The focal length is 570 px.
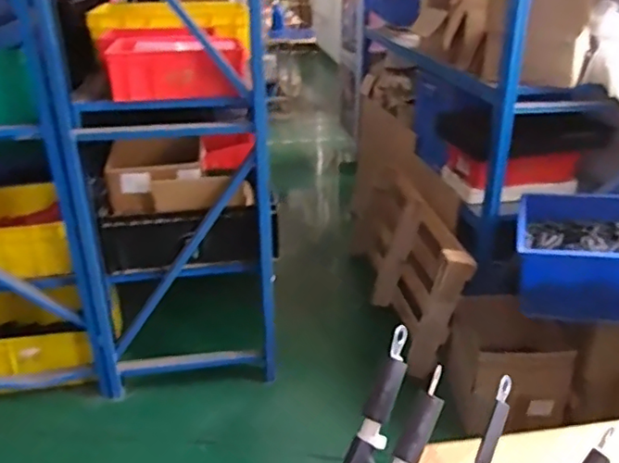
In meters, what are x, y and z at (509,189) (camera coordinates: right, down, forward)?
(0.701, -0.148, 2.013)

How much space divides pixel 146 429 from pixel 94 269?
60.3cm

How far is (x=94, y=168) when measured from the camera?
200.0 cm

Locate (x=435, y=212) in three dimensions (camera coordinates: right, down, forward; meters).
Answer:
(0.511, -0.077, 2.334)

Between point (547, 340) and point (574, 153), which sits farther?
point (574, 153)

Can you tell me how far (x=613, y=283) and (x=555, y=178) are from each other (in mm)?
578

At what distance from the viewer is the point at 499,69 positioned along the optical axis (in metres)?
1.753

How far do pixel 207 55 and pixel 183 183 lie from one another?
1.346 feet

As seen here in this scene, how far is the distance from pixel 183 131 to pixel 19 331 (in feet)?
3.565

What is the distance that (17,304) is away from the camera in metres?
2.017

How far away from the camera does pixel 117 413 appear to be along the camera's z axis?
2020 millimetres

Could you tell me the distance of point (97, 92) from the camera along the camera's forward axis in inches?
69.26

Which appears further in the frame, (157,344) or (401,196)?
(401,196)

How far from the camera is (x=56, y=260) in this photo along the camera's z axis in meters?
1.882

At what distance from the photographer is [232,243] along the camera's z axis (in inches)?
73.74

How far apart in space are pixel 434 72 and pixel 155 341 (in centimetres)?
148.1

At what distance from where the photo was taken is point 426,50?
2336 mm

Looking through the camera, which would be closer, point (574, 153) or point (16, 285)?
point (16, 285)

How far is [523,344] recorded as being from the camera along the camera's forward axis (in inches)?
70.92

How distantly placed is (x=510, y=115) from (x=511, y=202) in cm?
33.1

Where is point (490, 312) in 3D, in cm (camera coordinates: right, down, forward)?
(59.1, 26.4, 187.2)

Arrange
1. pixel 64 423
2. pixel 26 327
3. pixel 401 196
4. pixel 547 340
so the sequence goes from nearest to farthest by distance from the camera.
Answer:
pixel 547 340, pixel 64 423, pixel 26 327, pixel 401 196

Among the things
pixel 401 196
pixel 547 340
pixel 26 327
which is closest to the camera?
pixel 547 340
